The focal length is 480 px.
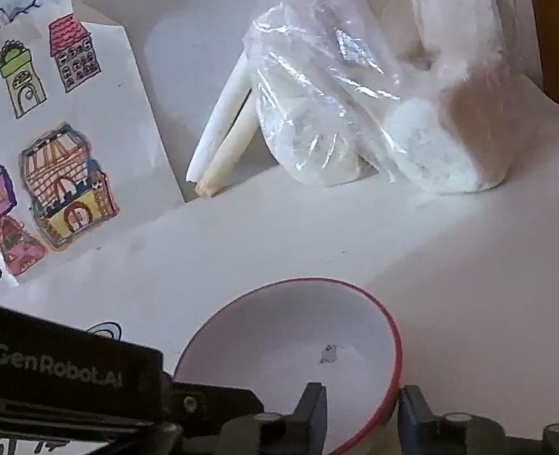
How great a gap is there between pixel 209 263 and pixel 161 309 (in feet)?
0.152

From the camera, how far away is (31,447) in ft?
0.742

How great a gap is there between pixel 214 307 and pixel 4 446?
16.2cm

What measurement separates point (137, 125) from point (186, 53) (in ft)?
0.240

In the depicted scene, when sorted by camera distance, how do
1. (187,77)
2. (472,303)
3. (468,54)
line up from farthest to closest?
1. (187,77)
2. (468,54)
3. (472,303)

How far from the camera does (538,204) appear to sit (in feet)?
0.818

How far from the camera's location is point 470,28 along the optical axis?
26.2 centimetres

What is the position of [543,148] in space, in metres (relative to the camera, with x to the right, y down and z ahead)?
(0.182, -0.060, 0.297)

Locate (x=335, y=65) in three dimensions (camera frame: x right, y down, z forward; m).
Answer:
(0.033, -0.103, 0.292)

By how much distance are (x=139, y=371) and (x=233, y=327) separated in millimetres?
73

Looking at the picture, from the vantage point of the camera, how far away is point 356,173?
1.147ft

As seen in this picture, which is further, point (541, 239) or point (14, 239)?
point (14, 239)

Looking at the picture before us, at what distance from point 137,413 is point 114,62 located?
0.337 meters

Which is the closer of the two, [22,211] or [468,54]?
[468,54]

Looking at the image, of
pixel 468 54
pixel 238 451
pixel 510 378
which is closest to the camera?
pixel 238 451

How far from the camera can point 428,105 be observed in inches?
9.92

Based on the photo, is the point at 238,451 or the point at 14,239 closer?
the point at 238,451

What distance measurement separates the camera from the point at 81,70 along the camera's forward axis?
1.203 feet

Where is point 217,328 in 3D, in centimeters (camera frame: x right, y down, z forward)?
(-2.4, 3.8, 17.9)

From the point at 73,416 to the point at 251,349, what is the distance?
0.301ft

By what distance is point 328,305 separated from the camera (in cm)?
17.4

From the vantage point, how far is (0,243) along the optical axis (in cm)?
40.0

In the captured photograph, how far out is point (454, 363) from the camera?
0.180m
